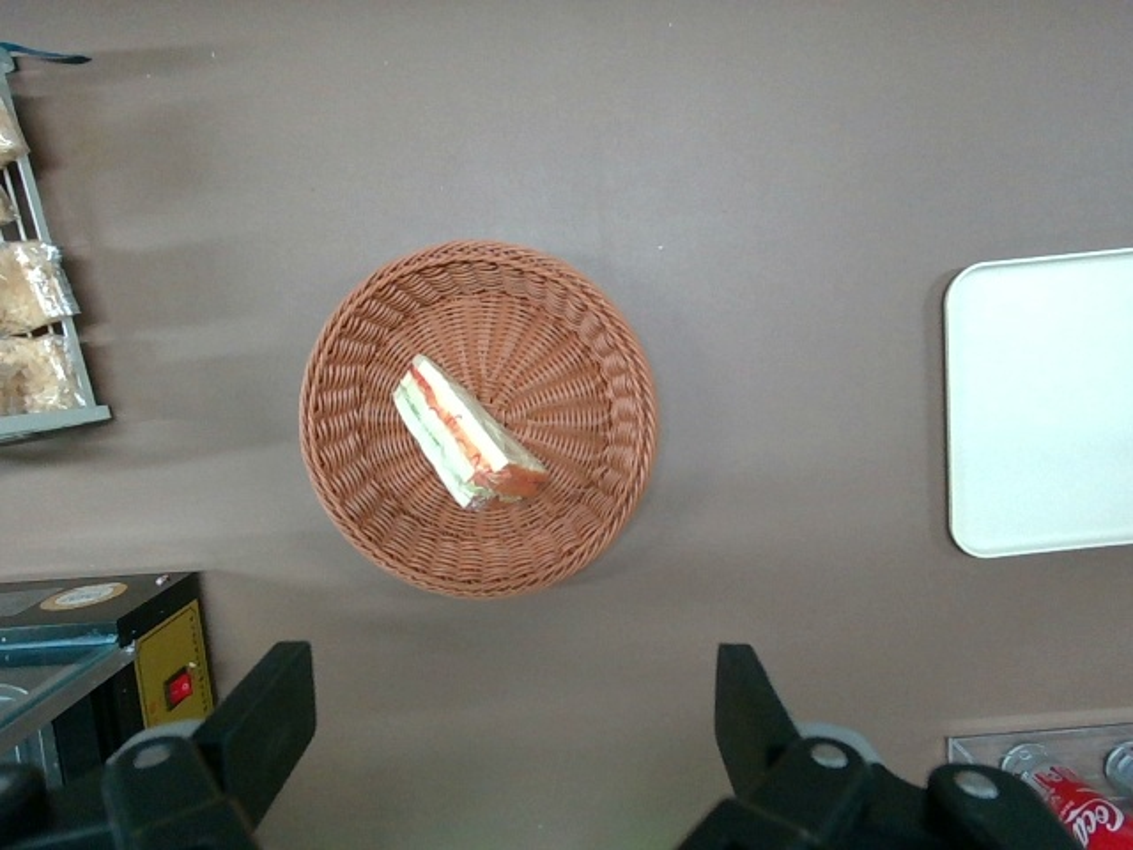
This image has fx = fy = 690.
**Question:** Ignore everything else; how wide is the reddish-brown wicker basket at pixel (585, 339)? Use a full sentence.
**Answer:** The real-world width of the reddish-brown wicker basket at pixel (585, 339) is close to 11.5 in.

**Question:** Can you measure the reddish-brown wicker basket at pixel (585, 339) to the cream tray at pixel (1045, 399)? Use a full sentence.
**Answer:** The cream tray at pixel (1045, 399) lies at a distance from the reddish-brown wicker basket at pixel (585, 339) of about 16.4 in.

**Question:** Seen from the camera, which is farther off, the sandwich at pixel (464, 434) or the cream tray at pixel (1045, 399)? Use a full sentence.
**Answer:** Between the sandwich at pixel (464, 434) and the cream tray at pixel (1045, 399), the more distant from the lens is the cream tray.

